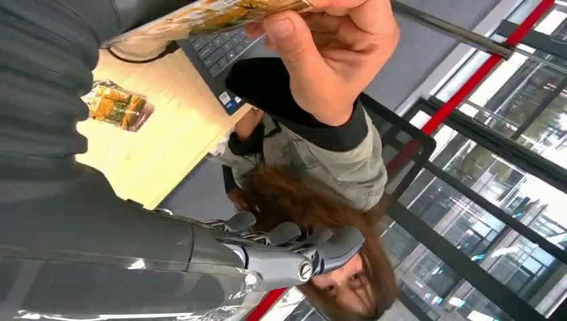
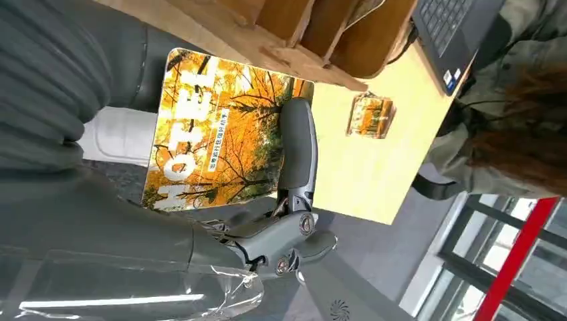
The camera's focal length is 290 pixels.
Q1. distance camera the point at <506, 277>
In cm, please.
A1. Maybe 116.4 cm.

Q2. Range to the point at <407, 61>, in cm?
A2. Depth: 43.1 cm.

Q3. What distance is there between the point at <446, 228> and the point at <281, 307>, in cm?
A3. Estimated: 211.8 cm.

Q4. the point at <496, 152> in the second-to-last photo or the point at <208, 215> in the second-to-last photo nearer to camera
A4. It looks like the point at <208, 215> in the second-to-last photo is nearer.

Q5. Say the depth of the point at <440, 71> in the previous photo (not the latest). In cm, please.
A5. Looks like 365.2 cm.

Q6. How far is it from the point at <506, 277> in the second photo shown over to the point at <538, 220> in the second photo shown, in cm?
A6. Roughly 26.2 cm.

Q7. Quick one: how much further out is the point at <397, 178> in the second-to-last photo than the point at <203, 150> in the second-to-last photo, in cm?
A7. I'd say 41.5 cm.

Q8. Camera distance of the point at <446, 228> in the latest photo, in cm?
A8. The depth is 301.8 cm.

